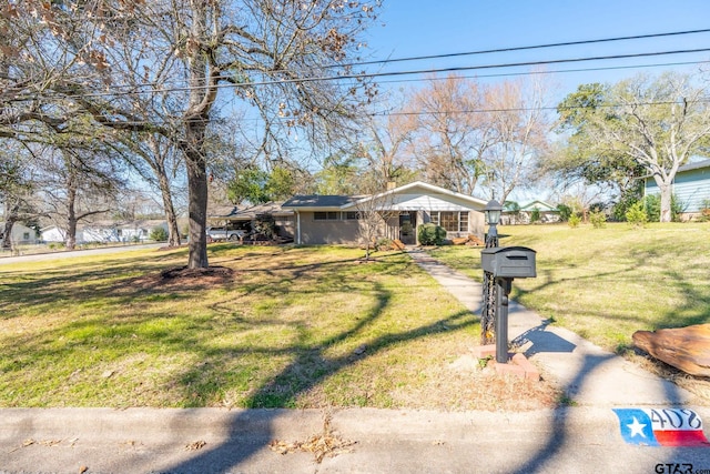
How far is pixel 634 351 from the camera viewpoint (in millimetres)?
3793

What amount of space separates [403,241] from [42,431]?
18811 mm

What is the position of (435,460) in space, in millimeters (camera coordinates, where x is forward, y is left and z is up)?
(2289, -542, -1502)

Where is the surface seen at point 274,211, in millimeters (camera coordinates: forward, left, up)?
(24750, 5859, 1859)

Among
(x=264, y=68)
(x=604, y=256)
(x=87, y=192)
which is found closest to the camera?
(x=264, y=68)

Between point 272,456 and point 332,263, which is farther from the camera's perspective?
point 332,263

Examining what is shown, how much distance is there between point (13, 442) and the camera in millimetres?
2574

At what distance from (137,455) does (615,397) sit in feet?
12.3

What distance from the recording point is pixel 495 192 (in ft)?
96.9

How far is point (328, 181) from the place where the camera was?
127 feet

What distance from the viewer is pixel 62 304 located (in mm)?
6566

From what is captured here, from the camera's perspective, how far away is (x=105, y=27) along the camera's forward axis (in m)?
4.71

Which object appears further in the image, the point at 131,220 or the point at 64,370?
the point at 131,220

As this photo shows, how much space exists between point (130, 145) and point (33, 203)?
1066 centimetres

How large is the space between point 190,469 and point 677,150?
29.3 metres

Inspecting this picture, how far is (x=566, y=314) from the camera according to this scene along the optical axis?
5383 mm

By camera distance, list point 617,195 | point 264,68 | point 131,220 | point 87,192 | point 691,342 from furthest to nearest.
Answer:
point 131,220 > point 617,195 > point 87,192 > point 264,68 > point 691,342

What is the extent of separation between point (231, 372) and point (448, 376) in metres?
2.12

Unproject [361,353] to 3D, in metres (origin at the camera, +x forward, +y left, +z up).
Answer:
(3.86, -0.07, -1.32)

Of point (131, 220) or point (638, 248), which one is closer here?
point (638, 248)

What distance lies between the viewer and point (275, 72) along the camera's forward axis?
22.5ft

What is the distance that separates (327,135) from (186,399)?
6538 mm

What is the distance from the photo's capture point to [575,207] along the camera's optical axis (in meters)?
29.1
